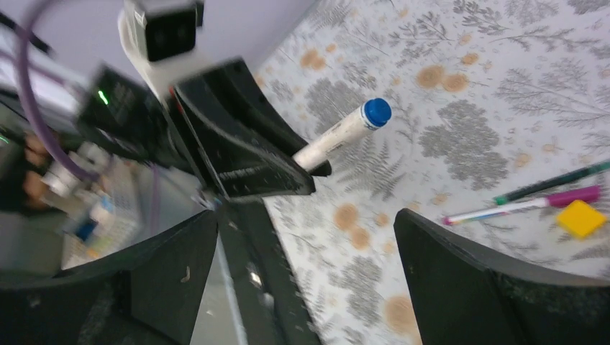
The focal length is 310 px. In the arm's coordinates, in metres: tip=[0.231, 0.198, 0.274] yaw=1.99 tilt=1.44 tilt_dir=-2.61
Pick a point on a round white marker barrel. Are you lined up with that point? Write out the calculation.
Round white marker barrel: pixel (367, 118)
Going straight down, the gripper lands at: (469, 289)
Error right in the picture: about 0.035 m (as if seen from straight overhead; perspective puts the point's pixel left of the landing spot)
Error up in the picture: about 0.045 m
Picture right, in the arm's axes = (cos(yaw), sin(yaw)) = (cos(1.99), sin(1.99)) = (-0.407, 0.913)
Picture up, in the arm's axes = (-sin(yaw), cos(yaw)) = (-0.913, -0.407)
Move = error right * picture right + error up * picture up = 0.035 * (-0.407, 0.913) + 0.045 * (-0.913, -0.407) = (-0.055, 0.014) m
New position = tip + move = (0.231, 0.198) + (-0.055, 0.014) = (0.176, 0.212) m
Length of the move = sqrt((-0.055)^2 + 0.014^2) = 0.057 m
Lined up (within 0.02 m)? 0.057 >= 0.02, so no
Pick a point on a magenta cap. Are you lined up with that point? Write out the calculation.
Magenta cap: pixel (588, 194)
Going straight down, the gripper lands at: (469, 289)
Error right in the picture: about 0.123 m
Error up in the picture: about 0.070 m
Picture right, in the arm's axes = (cos(yaw), sin(yaw)) = (cos(1.99), sin(1.99)) = (-0.407, 0.913)
Picture up, in the arm's axes = (-sin(yaw), cos(yaw)) = (-0.913, -0.407)
Move = error right * picture right + error up * picture up = 0.123 * (-0.407, 0.913) + 0.070 * (-0.913, -0.407) = (-0.114, 0.084) m
New position = tip + move = (0.231, 0.198) + (-0.114, 0.084) = (0.117, 0.282) m
Length of the move = sqrt((-0.114)^2 + 0.084^2) = 0.142 m
Lined up (within 0.02 m)? 0.142 >= 0.02, so no
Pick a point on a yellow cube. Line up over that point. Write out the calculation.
Yellow cube: pixel (581, 218)
Going straight down, the gripper lands at: (469, 289)
Error right in the picture: about 0.110 m
Error up in the picture: about 0.044 m
Picture right, in the arm's axes = (cos(yaw), sin(yaw)) = (cos(1.99), sin(1.99)) = (-0.407, 0.913)
Picture up, in the arm's axes = (-sin(yaw), cos(yaw)) = (-0.913, -0.407)
Move = error right * picture right + error up * picture up = 0.110 * (-0.407, 0.913) + 0.044 * (-0.913, -0.407) = (-0.085, 0.083) m
New position = tip + move = (0.231, 0.198) + (-0.085, 0.083) = (0.146, 0.281) m
Length of the move = sqrt((-0.085)^2 + 0.083^2) = 0.119 m
Lined up before moving (within 0.02 m)? 0.119 >= 0.02, so no
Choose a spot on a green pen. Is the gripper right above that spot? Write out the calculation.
Green pen: pixel (579, 174)
Going straight down, the gripper lands at: (469, 289)
Error right in the picture: about 0.124 m
Error up in the picture: about 0.092 m
Picture right, in the arm's axes = (cos(yaw), sin(yaw)) = (cos(1.99), sin(1.99)) = (-0.407, 0.913)
Picture up, in the arm's axes = (-sin(yaw), cos(yaw)) = (-0.913, -0.407)
Move = error right * picture right + error up * picture up = 0.124 * (-0.407, 0.913) + 0.092 * (-0.913, -0.407) = (-0.134, 0.076) m
New position = tip + move = (0.231, 0.198) + (-0.134, 0.076) = (0.097, 0.274) m
Length of the move = sqrt((-0.134)^2 + 0.076^2) = 0.154 m
Lined up (within 0.02 m)? 0.154 >= 0.02, so no
